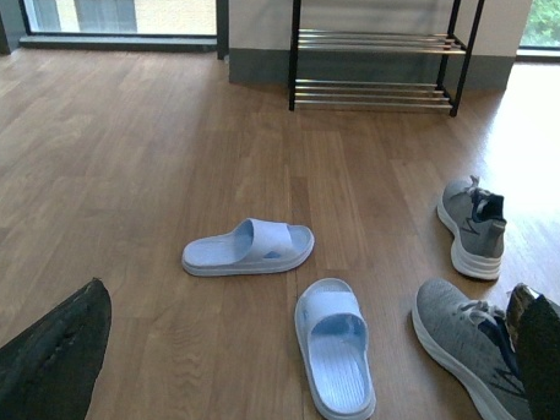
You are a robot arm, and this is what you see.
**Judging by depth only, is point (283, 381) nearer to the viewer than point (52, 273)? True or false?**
True

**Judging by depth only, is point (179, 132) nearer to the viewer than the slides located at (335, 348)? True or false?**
False

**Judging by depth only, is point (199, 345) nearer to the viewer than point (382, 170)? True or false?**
True

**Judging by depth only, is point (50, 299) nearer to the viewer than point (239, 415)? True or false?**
False

